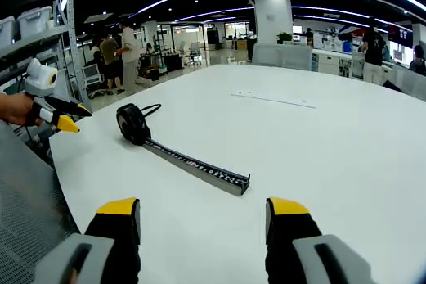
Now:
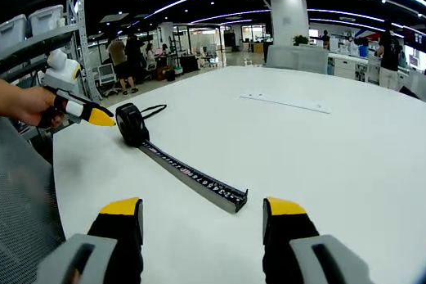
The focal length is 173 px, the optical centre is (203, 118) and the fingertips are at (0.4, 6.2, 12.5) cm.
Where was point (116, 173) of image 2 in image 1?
[121, 170]
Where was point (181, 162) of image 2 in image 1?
[186, 156]
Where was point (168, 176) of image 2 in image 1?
[174, 169]
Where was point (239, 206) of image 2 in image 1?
[244, 189]
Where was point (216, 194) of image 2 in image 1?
[222, 180]
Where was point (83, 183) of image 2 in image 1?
[89, 182]
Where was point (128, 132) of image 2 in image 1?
[130, 131]
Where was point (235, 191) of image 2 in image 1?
[238, 177]
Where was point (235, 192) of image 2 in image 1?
[238, 178]
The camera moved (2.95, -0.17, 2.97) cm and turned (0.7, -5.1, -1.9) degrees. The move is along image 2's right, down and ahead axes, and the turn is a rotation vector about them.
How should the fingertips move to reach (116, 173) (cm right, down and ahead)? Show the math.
Same point in image 1: (121, 170)
Lens distortion: too large to triangulate
Depth by eye: about 27.1 cm
Right of the camera: about -15.7 cm
Down from the camera: about 9.8 cm
Offset = (right, down, depth) - fingertips = (-15.7, 9.8, 27.1) - (0.4, 6.2, 12.5) = (-16.1, 3.6, 14.6) cm
Would the fingertips close on that exact spot? no
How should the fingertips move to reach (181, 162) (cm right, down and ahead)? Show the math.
Same point in image 1: (186, 156)
Lens distortion: small
Without the rotation = (186, 156) rotated by (-0.7, 5.1, 1.9) degrees = (200, 158)
Shift in x = 200 - 181 = 19 px
Pixels from centre = 200 - 203 = -3 px
Depth = (focal length * move right - pixels from centre * move ahead) / shift = (173 * 2.95 - (-3) * 2.97) / 19 = (510.35 - (-8.91)) / 19 = 519.26 / 19 = 27.3 cm
Right of the camera: about -3.7 cm
Down from the camera: about 7.1 cm
Offset = (right, down, depth) - fingertips = (-3.7, 7.1, 27.3) - (0.4, 6.2, 12.5) = (-4.1, 0.9, 14.8) cm
Would the fingertips close on that exact spot? no
